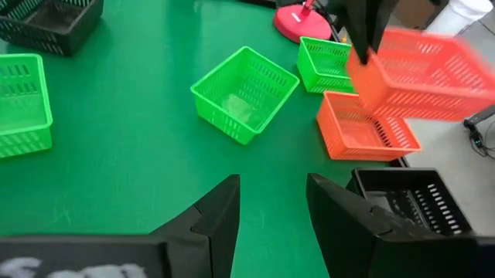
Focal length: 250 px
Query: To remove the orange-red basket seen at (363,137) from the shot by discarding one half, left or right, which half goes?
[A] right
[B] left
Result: [A]
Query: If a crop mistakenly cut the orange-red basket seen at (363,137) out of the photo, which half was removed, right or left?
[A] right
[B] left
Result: [A]
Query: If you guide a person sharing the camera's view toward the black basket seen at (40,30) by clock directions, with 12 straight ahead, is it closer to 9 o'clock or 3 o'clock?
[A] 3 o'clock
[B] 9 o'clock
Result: [B]
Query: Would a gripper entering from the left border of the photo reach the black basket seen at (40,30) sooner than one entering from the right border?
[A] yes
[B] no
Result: [A]
